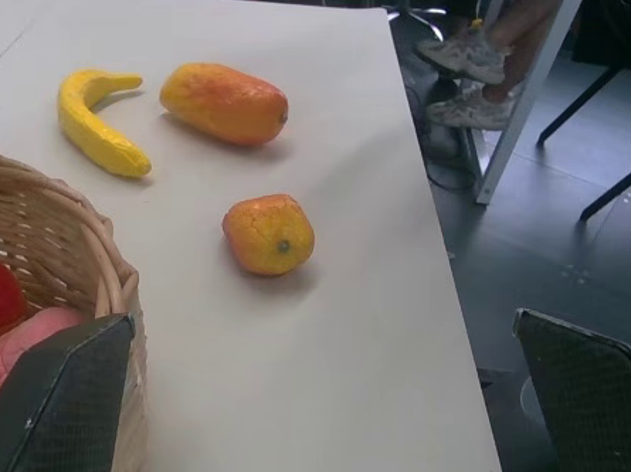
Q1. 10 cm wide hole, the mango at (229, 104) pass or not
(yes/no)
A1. Yes.

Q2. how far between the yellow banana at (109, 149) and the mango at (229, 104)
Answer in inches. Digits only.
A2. 3.9

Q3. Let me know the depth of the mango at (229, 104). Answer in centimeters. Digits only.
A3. 43.7

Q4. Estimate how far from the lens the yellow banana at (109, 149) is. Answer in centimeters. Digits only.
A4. 41.1

